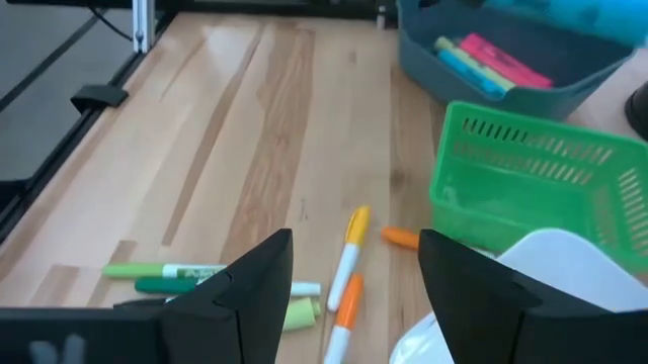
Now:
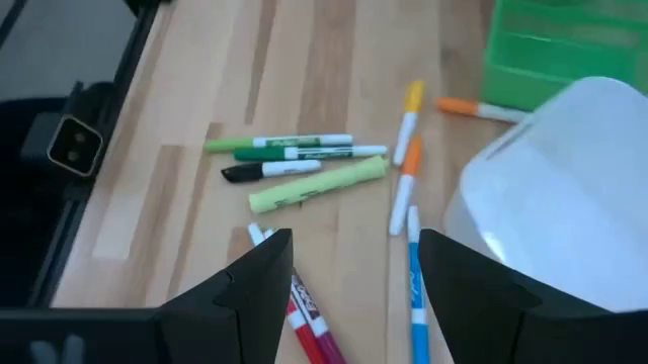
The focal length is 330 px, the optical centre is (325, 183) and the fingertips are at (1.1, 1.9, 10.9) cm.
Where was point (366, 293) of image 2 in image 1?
out of view
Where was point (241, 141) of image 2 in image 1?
[151, 266]
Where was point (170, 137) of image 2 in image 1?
[67, 257]
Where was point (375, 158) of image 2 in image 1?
[303, 301]
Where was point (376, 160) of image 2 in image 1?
[304, 304]
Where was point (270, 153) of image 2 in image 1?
[180, 285]
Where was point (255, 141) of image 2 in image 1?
[166, 268]
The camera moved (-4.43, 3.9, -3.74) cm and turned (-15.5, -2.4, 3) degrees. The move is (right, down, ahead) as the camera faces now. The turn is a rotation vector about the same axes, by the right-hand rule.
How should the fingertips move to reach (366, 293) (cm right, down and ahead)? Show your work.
Same point in image 1: out of view, so can't triangulate
Depth ~ 25.0 cm
Right of the camera = (x - centre x) * depth / focal length = (366 - 325) * 25.0 / 330 = 3.1 cm
Down from the camera = (y - centre y) * depth / focal length = (293 - 183) * 25.0 / 330 = 8.3 cm
From the fingertips = (right, down, depth) - fingertips = (3.1, 8.3, 25.0) - (1.1, 1.9, 10.9) = (2.0, 6.4, 14.1) cm
Would the fingertips close on that exact spot? no
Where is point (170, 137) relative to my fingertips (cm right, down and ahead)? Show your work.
Same point in image 1: (67, 257)
Lens distortion: small
Corrected for the turn = (67, 257) rotated by (15.5, 2.4, -3) degrees = (97, 178)
Disparity in x = 97 - 170 = -73 px
Pixels from centre = 97 - 325 = -228 px
Depth = (focal length * move right - pixels from centre * move ahead) / disparity = (330 * (-4.43) - (-228) * (-3.74)) / (-73) = (-1461.9 - 852.72) / (-73) = -2314.62 / (-73) = 31.7 cm
Right of the camera = (x - centre x) * depth / focal length = (170 - 325) * 31.7 / 330 = -14.9 cm
Down from the camera = (y - centre y) * depth / focal length = (137 - 183) * 31.7 / 330 = -4.4 cm
From the fingertips = (right, down, depth) - fingertips = (-14.9, -4.4, 31.7) - (1.1, 1.9, 10.9) = (-16.0, -6.3, 20.8) cm
Would the fingertips close on that exact spot? no
